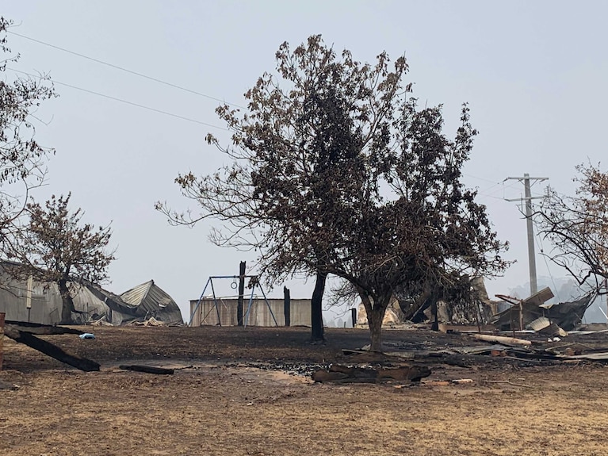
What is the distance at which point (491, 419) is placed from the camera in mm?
9152

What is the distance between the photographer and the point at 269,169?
21.7 meters

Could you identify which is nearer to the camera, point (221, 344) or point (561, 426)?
point (561, 426)

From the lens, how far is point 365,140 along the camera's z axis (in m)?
22.6

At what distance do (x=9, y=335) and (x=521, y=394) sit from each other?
32.6 feet

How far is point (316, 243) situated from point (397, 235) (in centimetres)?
238

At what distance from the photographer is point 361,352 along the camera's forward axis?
1863cm

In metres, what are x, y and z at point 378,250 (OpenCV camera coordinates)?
(2.19, 0.67, 19.70)

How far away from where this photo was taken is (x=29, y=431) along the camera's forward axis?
25.5ft

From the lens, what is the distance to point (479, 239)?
67.9 feet

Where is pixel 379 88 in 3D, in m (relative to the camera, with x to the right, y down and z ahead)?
(2.59, -4.80, 23.06)

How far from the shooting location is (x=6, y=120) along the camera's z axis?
15.7 metres

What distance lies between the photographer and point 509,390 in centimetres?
1239

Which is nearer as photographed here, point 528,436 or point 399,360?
point 528,436

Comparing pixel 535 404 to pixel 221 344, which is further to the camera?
pixel 221 344

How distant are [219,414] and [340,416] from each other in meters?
1.68

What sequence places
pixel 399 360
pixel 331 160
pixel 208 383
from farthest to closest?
pixel 331 160, pixel 399 360, pixel 208 383

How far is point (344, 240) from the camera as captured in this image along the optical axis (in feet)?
66.0

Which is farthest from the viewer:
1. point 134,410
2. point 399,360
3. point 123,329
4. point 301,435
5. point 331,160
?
point 123,329

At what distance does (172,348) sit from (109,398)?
416 inches

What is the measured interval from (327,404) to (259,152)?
12.8 m

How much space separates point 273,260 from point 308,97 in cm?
586

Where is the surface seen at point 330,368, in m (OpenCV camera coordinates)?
(0.55, 2.96, 14.15)
